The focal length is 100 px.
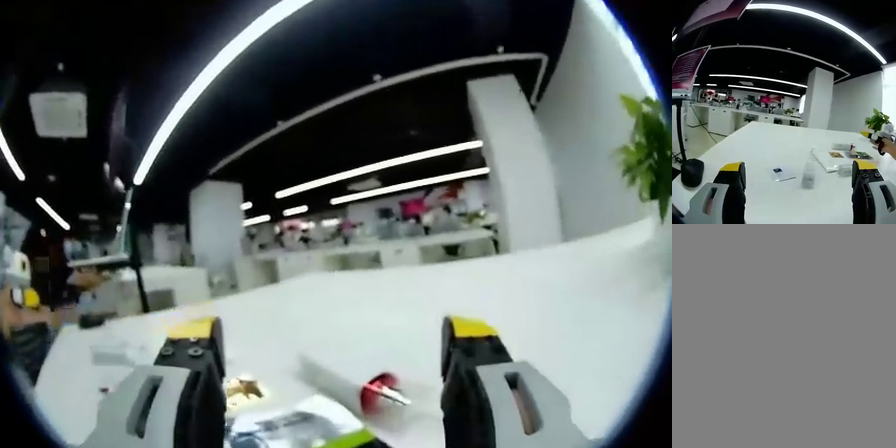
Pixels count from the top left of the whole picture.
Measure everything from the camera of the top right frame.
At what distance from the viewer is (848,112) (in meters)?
2.963

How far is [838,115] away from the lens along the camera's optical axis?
350.9 cm

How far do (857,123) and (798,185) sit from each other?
3159 millimetres

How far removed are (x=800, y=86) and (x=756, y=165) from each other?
5.047 meters

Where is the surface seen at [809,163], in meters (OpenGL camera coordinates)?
(0.089, -0.184, -0.313)

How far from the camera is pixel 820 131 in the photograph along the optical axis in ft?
3.573

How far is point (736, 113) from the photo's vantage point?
283.0 cm

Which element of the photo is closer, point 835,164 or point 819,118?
point 835,164

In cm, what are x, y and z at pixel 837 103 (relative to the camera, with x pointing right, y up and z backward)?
(222.0, 40.5, -366.5)

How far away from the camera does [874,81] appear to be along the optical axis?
1.860m

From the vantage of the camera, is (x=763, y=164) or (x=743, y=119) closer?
(x=763, y=164)

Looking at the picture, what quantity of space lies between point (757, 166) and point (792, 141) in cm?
33.9

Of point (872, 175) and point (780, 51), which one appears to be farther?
point (780, 51)

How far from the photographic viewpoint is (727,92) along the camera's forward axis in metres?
4.720

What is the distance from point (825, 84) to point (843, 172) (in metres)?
3.243

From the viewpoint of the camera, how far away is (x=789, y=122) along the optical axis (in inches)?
176.49

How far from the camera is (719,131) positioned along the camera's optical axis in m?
2.397
